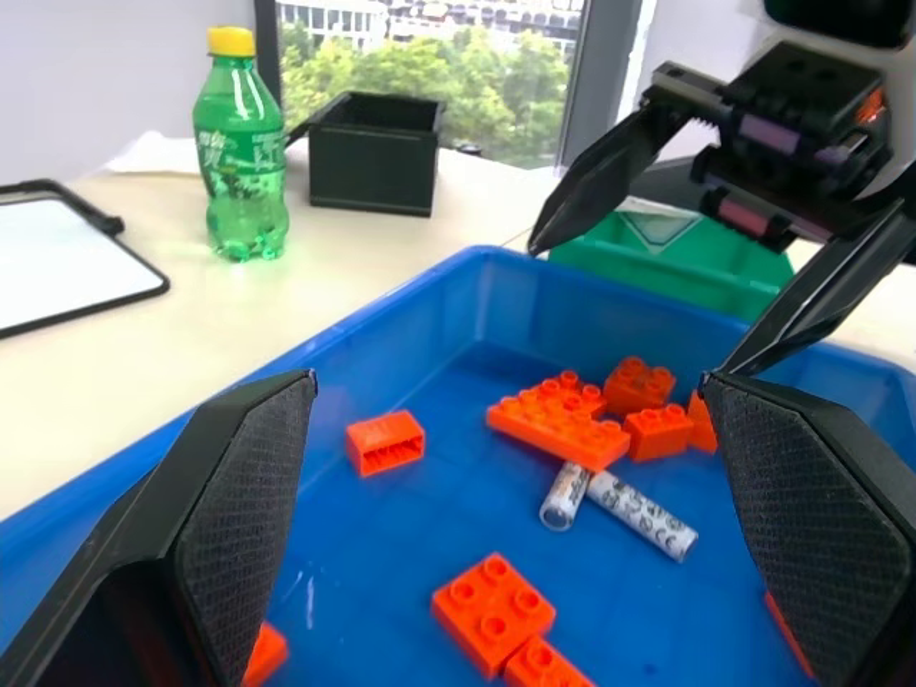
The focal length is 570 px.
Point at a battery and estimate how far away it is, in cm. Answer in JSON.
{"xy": [608, 493], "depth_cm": 23.3}
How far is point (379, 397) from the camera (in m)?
0.27
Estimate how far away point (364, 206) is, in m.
0.55
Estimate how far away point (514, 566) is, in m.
0.21
